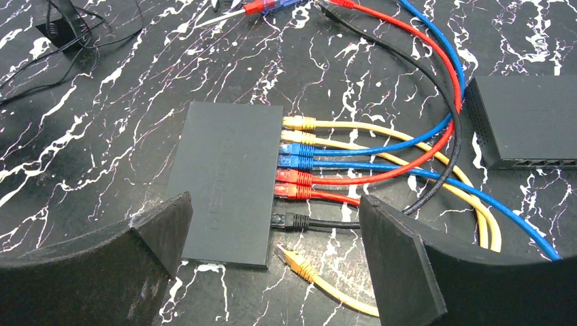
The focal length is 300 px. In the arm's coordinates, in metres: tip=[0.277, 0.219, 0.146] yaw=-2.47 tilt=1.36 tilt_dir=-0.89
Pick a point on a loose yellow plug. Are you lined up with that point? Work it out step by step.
Loose yellow plug: at (289, 257)
Spot straight below the gripper: (287, 250)
Gap right in the image ≈ 0.002 m
Gap up in the image ≈ -0.005 m
Image right, in the arm's axes = (cos(yaw), sin(yaw)) = (cos(-2.47), sin(-2.47)) = (-0.783, -0.622)
Image up, in the arm's axes = (-sin(yaw), cos(yaw)) = (0.622, -0.783)
Move = gap right × image right + gap up × image up = 0.002 × (-0.783, -0.622) + (-0.005) × (0.622, -0.783) = (-0.005, 0.003) m
New position = tip + move = (0.277, 0.219) + (-0.005, 0.003) = (0.272, 0.222) m
Length of the move = √((-0.005)² + 0.003²) = 0.006 m
Lined up (within 0.02 m)? 0.006 < 0.02, so yes
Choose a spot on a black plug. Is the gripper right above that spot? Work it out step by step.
Black plug: at (289, 219)
Spot straight below the gripper: (287, 250)
Gap right in the image ≈ 0.003 m
Gap up in the image ≈ 0.026 m
Image right, in the arm's axes = (cos(yaw), sin(yaw)) = (cos(-2.47), sin(-2.47)) = (-0.783, -0.622)
Image up, in the arm's axes = (-sin(yaw), cos(yaw)) = (0.622, -0.783)
Move = gap right × image right + gap up × image up = 0.003 × (-0.783, -0.622) + 0.026 × (0.622, -0.783) = (0.014, -0.022) m
New position = tip + move = (0.277, 0.219) + (0.014, -0.022) = (0.291, 0.197) m
Length of the move = √(0.014² + (-0.022)²) = 0.026 m
Lined up (within 0.02 m)? 0.026 ≥ 0.02, so no
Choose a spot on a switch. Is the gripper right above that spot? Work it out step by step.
Switch: at (228, 180)
Spot straight below the gripper: (287, 250)
Gap right in the image ≈ -0.053 m
Gap up in the image ≈ 0.061 m
Image right, in the arm's axes = (cos(yaw), sin(yaw)) = (cos(-2.47), sin(-2.47)) = (-0.783, -0.622)
Image up, in the arm's axes = (-sin(yaw), cos(yaw)) = (0.622, -0.783)
Move = gap right × image right + gap up × image up = -0.053 × (-0.783, -0.622) + 0.061 × (0.622, -0.783) = (0.079, -0.015) m
New position = tip + move = (0.277, 0.219) + (0.079, -0.015) = (0.356, 0.204) m
Length of the move = √(0.079² + (-0.015)²) = 0.080 m
Lined up (within 0.02 m)? 0.080 ≥ 0.02, so no
